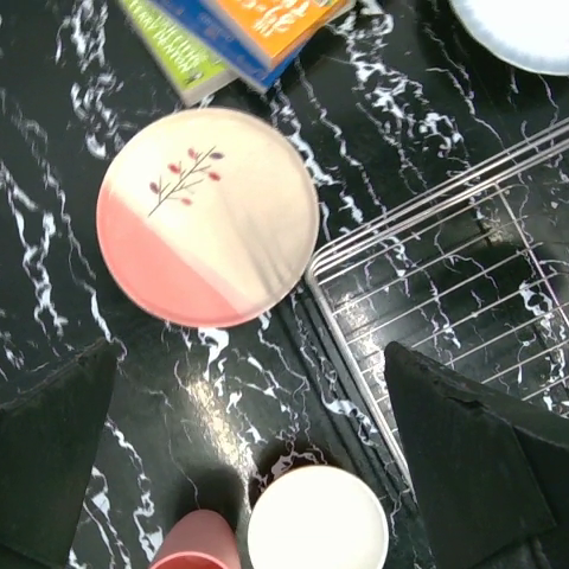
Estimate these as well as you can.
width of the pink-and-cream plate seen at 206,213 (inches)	8.2
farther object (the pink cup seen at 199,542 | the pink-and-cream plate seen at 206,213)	pink-and-cream plate
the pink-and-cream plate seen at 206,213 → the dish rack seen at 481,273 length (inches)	10.7
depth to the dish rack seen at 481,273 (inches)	17.5
